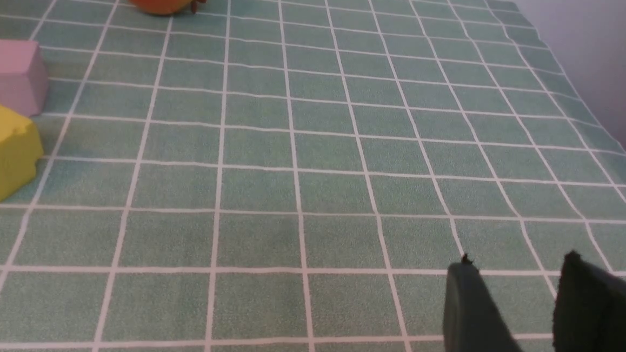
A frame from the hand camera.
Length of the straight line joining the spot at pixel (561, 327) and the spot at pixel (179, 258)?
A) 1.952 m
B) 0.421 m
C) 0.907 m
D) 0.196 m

D)

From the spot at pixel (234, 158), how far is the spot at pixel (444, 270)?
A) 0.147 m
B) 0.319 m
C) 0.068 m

A)

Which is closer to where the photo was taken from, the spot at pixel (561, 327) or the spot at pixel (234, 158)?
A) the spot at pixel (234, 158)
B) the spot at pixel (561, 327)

B)

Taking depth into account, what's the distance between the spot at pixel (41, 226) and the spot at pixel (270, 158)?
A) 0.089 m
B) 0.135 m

B)

